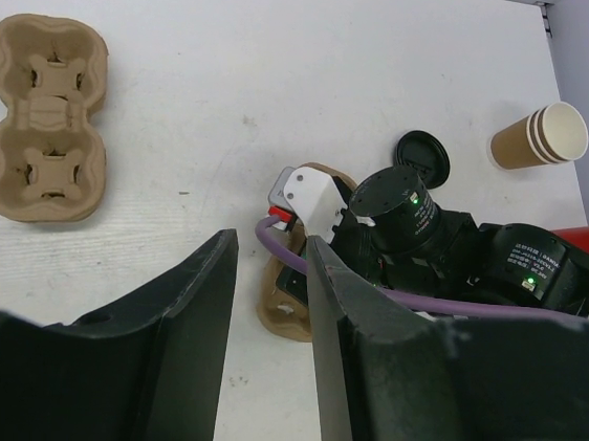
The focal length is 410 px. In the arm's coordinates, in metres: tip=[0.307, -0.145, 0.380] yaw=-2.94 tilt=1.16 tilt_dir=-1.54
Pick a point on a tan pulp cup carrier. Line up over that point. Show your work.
Tan pulp cup carrier: pixel (45, 158)
Spot straight below the gripper: (171, 277)
Error right in the picture ≈ -0.142 m
Error up in the picture ≈ 0.118 m
Picture right, in the arm's axes = (cos(yaw), sin(yaw)) = (cos(-2.94), sin(-2.94)) = (-0.980, -0.200)
Picture up, in the arm's axes = (-sin(yaw), cos(yaw)) = (0.200, -0.980)
Move = error right × picture right + error up × picture up = -0.142 × (-0.980, -0.200) + 0.118 × (0.200, -0.980) = (0.163, -0.087) m
New position = tip + move = (0.307, -0.145) + (0.163, -0.087) = (0.470, -0.232) m
Distance to move = √(0.163² + (-0.087)²) = 0.185 m
Lined up before the move (within 0.02 m)? 0.185 ≥ 0.02, so no
